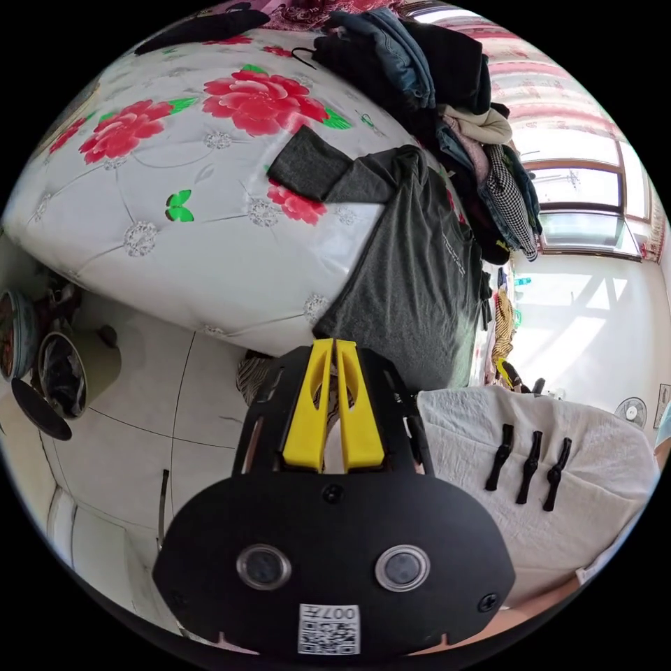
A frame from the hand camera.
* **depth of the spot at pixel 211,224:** 153mm
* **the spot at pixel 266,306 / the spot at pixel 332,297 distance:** 83mm
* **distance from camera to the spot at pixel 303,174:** 206mm
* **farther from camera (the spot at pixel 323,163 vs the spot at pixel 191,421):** the spot at pixel 191,421
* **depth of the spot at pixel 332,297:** 244mm
